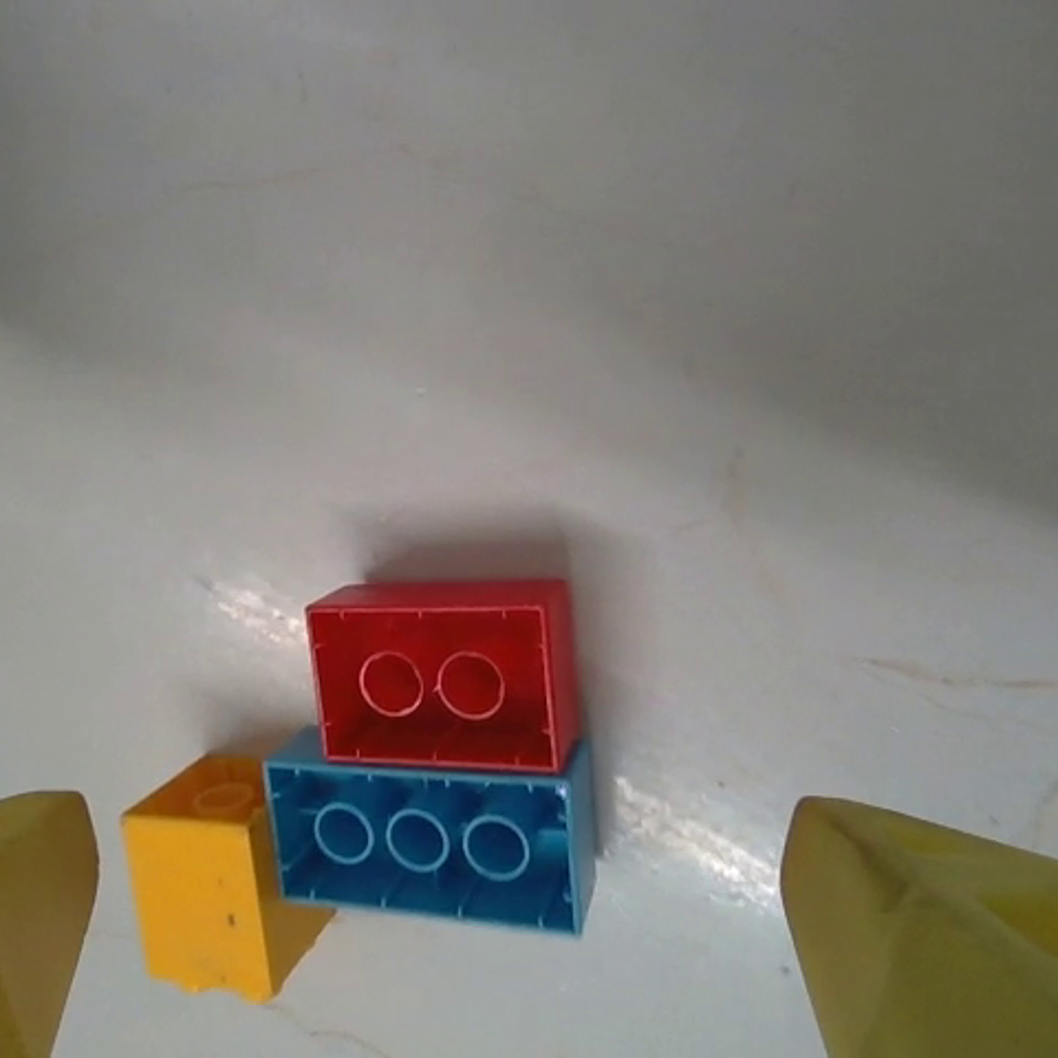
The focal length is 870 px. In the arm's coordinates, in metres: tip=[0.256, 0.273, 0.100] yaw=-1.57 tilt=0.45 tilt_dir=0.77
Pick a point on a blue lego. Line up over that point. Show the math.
Blue lego: pixel (479, 847)
Spot straight below the gripper: (558, 659)
Error right in the image ≈ -0.013 m
Error up in the image ≈ -0.038 m
Image right, in the arm's axes = (cos(yaw), sin(yaw)) = (cos(-1.57), sin(-1.57)) = (0.001, -1.000)
Image up, in the arm's axes = (-sin(yaw), cos(yaw)) = (1.000, 0.001)
Move = error right · image right + error up · image up = -0.013 · (0.001, -1.000) + (-0.038) · (1.000, 0.001) = (-0.038, 0.013) m
Target = tip + move = (0.256, 0.273) + (-0.038, 0.013) = (0.218, 0.286) m
Distance to move = √((-0.038)² + 0.013²) = 0.040 m
Lined up before the move (within 0.02 m)? 0.040 ≥ 0.02, so no
